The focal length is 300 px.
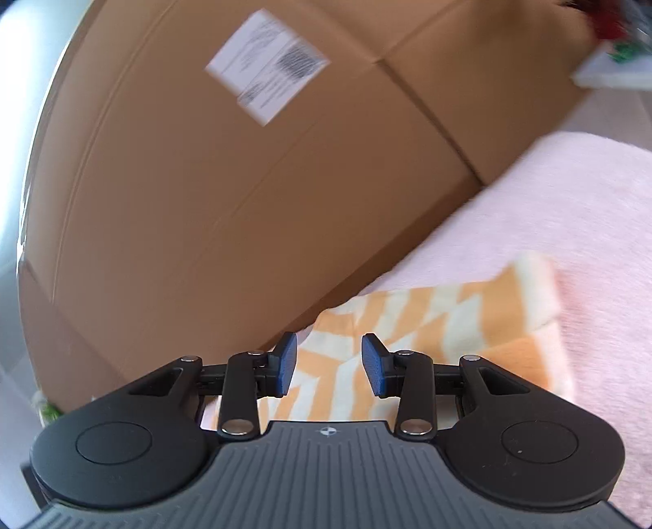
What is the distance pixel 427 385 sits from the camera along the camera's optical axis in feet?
0.241

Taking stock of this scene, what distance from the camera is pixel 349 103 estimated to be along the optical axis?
0.248 metres

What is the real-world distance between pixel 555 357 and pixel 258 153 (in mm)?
285

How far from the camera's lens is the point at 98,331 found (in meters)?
0.439

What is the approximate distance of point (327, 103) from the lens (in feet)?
0.819

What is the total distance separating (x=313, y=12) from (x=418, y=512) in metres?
0.324

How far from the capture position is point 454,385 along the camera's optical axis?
0.082 m

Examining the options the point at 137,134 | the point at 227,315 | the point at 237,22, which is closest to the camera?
the point at 237,22

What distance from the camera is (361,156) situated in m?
0.275

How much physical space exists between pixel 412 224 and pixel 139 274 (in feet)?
1.195

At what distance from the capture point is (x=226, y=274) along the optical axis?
0.355 metres

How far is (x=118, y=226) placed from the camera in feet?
1.091

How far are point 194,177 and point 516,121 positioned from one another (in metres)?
0.345

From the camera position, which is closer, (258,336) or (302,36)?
(302,36)

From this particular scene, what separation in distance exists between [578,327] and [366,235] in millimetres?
255

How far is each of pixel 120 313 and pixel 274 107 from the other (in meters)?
0.400

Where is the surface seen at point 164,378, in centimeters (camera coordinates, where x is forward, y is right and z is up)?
(7.6, -4.9, -3.3)

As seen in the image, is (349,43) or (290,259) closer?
(349,43)

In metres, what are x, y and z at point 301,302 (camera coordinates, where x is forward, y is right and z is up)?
(0.374, -0.034, -0.044)

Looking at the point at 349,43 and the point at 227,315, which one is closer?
the point at 349,43

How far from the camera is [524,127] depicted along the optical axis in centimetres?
24.2

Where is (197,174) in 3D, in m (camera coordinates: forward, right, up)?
(0.292, -0.141, 0.099)

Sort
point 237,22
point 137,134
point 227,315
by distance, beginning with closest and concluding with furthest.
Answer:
1. point 237,22
2. point 137,134
3. point 227,315
